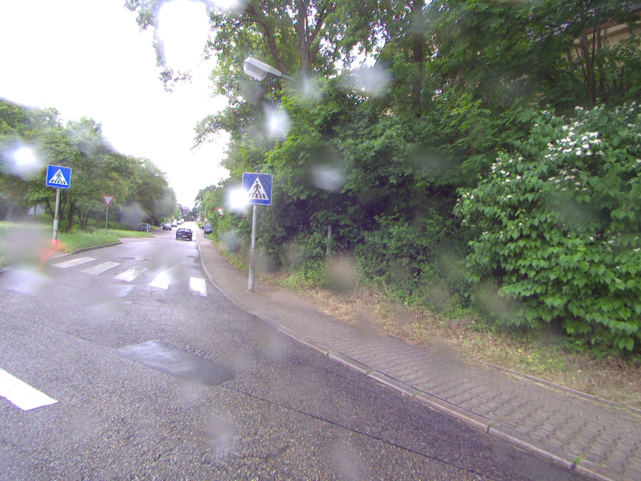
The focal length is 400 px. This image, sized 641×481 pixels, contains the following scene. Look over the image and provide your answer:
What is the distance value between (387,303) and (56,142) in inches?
665

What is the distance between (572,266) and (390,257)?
4066 mm

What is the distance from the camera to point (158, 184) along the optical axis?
6473 cm

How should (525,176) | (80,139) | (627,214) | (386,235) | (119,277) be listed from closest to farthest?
(627,214), (525,176), (386,235), (119,277), (80,139)

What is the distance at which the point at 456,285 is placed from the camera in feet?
26.1

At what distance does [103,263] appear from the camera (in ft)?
44.9

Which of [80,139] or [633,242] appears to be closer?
[633,242]

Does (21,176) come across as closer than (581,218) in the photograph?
No

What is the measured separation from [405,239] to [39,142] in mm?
17421

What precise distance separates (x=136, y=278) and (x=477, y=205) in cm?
902

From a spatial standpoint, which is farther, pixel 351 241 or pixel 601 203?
pixel 351 241

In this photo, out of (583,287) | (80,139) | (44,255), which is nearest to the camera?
(583,287)

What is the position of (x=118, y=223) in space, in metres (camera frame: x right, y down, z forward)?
(-33.06, -2.67, 63.09)

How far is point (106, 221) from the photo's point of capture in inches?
2331

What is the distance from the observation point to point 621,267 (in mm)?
5277

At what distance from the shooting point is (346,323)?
7.87 metres

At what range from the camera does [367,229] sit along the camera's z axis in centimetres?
1190

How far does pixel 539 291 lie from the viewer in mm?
5906

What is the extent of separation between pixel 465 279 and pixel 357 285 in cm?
295

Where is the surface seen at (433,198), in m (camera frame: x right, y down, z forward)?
(3.11, -1.12, 11.18)

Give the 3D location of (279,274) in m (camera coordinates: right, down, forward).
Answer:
(-1.41, 1.12, 13.31)

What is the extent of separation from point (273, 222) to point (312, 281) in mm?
3731

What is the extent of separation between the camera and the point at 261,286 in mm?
11961
